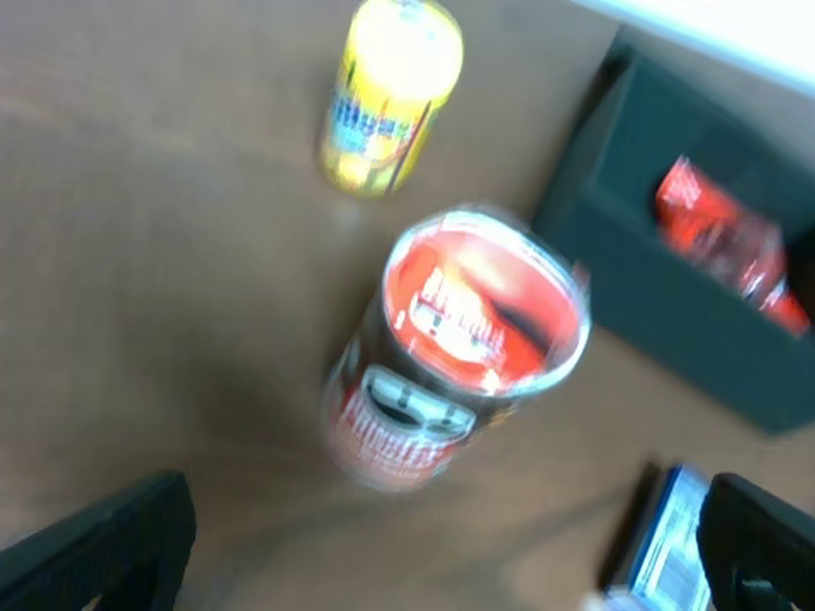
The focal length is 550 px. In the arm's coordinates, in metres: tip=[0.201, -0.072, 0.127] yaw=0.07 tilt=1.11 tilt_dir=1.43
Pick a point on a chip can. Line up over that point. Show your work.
Chip can: pixel (469, 338)
Spot straight below the gripper: (289, 597)
Error right in the image ≈ 0.029 m
Error up in the image ≈ 0.064 m
Image right, in the arm's axes = (cos(yaw), sin(yaw)) = (cos(0.07), sin(0.07)) = (0.998, 0.070)
Image up, in the arm's axes = (-sin(yaw), cos(yaw)) = (-0.070, 0.998)
Move = error right × image right + error up × image up = 0.029 × (0.998, 0.070) + 0.064 × (-0.070, 0.998) = (0.024, 0.066) m
Goal = tip + move = (0.201, -0.072) + (0.024, 0.066) = (0.225, -0.006) m
Distance to move = √(0.024² + 0.066²) = 0.070 m
Lined up to begin with (within 0.02 m)? 0.070 ≥ 0.02, so no
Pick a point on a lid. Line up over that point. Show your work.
Lid: pixel (484, 302)
Spot straight below the gripper: (289, 597)
Error right in the image ≈ 0.039 m
Error up in the image ≈ 0.087 m
Image right, in the arm's axes = (cos(yaw), sin(yaw)) = (cos(0.07), sin(0.07)) = (0.998, 0.070)
Image up, in the arm's axes = (-sin(yaw), cos(yaw)) = (-0.070, 0.998)
Move = error right × image right + error up × image up = 0.039 × (0.998, 0.070) + 0.087 × (-0.070, 0.998) = (0.033, 0.090) m
Goal = tip + move = (0.201, -0.072) + (0.033, 0.090) = (0.234, 0.018) m
Distance to move = √(0.033² + 0.090²) = 0.096 m
Lined up to begin with (within 0.02 m)? 0.096 ≥ 0.02, so no
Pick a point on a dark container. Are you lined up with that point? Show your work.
Dark container: pixel (786, 379)
Spot straight below the gripper: (289, 597)
Error right in the image ≈ 0.247 m
Error up in the image ≈ 0.116 m
Image right, in the arm's axes = (cos(yaw), sin(yaw)) = (cos(0.07), sin(0.07)) = (0.998, 0.070)
Image up, in the arm's axes = (-sin(yaw), cos(yaw)) = (-0.070, 0.998)
Move = error right × image right + error up × image up = 0.247 × (0.998, 0.070) + 0.116 × (-0.070, 0.998) = (0.238, 0.133) m
Goal = tip + move = (0.201, -0.072) + (0.238, 0.133) = (0.439, 0.061) m
Distance to move = √(0.238² + 0.133²) = 0.273 m
Lined up (within 0.02 m)? 0.273 ≥ 0.02, so no
